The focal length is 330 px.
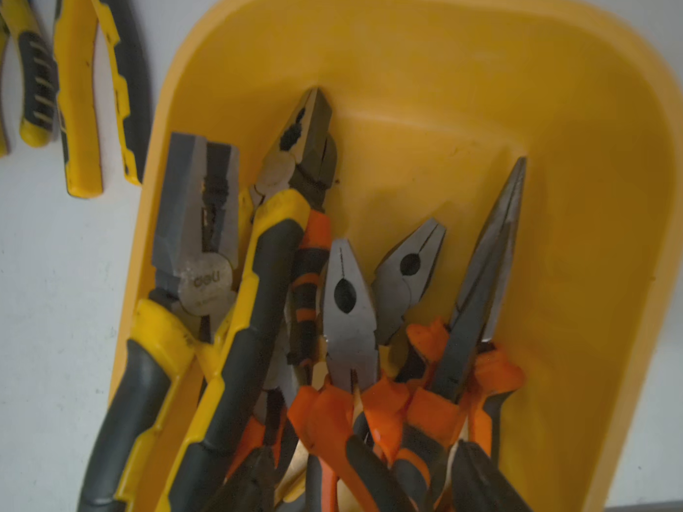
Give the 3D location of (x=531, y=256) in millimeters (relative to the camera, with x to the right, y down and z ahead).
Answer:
(80, 0, 138)

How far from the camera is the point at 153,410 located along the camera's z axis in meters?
0.094

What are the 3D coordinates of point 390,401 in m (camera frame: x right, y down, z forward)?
(0.018, 0.050, 0.120)

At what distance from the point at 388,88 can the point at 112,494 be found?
0.527 ft

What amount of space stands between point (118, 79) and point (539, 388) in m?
0.241

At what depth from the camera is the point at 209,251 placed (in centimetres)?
10.3

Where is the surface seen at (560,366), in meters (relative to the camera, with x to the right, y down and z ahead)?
(0.076, 0.036, 0.113)

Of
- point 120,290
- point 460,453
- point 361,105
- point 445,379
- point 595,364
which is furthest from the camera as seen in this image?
point 120,290

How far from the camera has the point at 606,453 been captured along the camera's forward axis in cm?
8.7

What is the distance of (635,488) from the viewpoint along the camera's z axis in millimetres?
141

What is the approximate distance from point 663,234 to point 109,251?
0.251m

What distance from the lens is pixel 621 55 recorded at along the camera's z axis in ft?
0.281

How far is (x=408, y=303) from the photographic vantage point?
0.145 m

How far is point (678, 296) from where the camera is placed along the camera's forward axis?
13.8 centimetres

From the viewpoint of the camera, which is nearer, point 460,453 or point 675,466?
point 460,453

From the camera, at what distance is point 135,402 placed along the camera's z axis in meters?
0.093

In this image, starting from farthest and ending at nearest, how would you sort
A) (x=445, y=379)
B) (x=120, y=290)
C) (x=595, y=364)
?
1. (x=120, y=290)
2. (x=445, y=379)
3. (x=595, y=364)

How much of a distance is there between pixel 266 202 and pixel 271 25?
54mm

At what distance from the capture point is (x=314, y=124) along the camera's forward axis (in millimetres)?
137

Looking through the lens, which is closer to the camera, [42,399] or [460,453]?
[460,453]

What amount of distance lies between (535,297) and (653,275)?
0.166 feet

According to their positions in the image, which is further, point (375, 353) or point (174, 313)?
point (375, 353)

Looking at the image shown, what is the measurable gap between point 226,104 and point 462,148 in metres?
0.101
